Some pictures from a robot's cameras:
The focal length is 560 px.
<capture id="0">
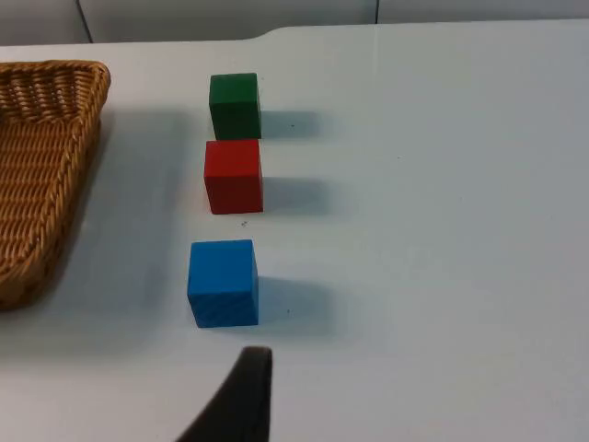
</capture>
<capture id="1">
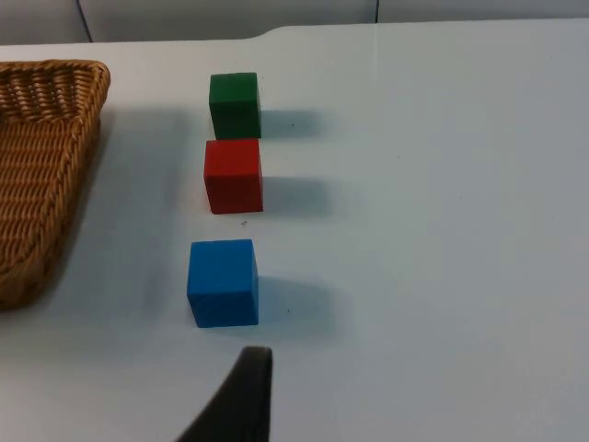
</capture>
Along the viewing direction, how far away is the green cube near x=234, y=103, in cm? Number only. 57
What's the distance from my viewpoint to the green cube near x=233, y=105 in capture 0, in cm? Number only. 57
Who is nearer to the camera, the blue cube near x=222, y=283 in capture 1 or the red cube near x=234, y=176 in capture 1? blue cube
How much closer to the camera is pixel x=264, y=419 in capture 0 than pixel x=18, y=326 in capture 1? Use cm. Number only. 36
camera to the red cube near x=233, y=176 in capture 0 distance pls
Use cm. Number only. 49
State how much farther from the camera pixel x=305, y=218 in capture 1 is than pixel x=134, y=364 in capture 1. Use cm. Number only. 9
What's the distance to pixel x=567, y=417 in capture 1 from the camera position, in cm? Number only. 39
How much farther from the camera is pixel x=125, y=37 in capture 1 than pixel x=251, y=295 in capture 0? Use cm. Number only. 39
